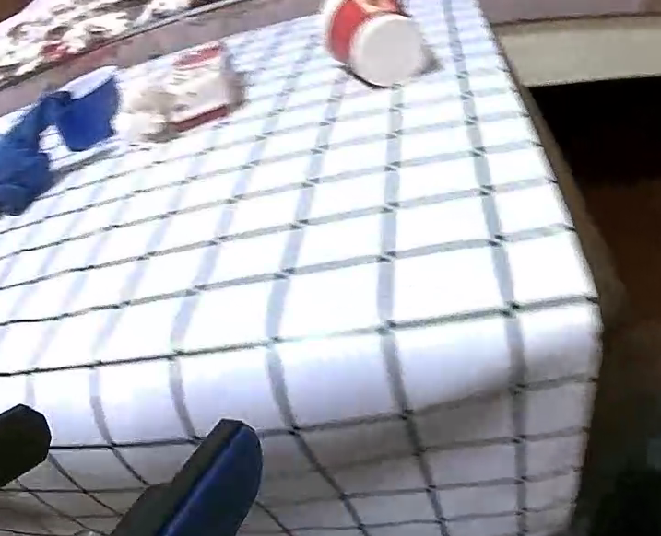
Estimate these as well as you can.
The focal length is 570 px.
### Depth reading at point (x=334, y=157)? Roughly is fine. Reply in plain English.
Somewhere near 32 centimeters.

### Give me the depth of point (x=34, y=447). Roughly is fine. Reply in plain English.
Roughly 15 centimeters from the viewpoint.

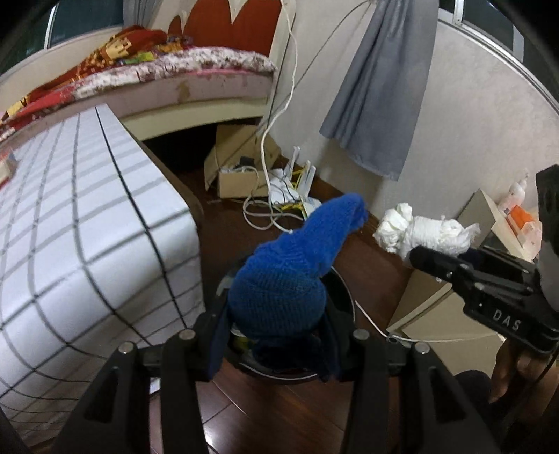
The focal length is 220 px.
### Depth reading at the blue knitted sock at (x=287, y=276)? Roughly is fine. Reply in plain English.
Somewhere near 9 centimeters.

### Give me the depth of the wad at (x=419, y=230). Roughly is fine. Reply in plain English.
Roughly 14 centimeters from the viewpoint.

